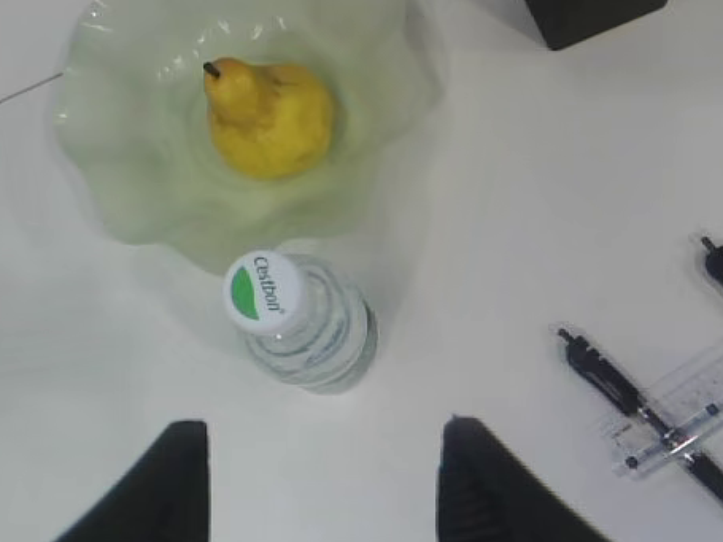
How far away does the plate at pixel x=116, y=154 sit from the point where this was shot?
18.4 inches
how far is it the pear at pixel x=269, y=118 to the plate at pixel x=116, y=154
4.2 inches
Looking at this photo, what's the depth of the bottle at pixel x=305, y=323?
11.9 inches
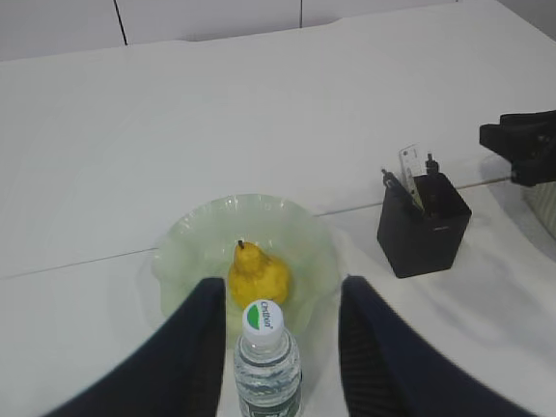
How far away does the pear at pixel x=259, y=277 sit from the point where this was shot?
20.8 inches
how far is it the bottle at pixel x=268, y=376 to the pear at pixel x=259, y=277
6.0 inches
Looking at this photo, what's the depth of pixel x=100, y=38?
40.0 inches
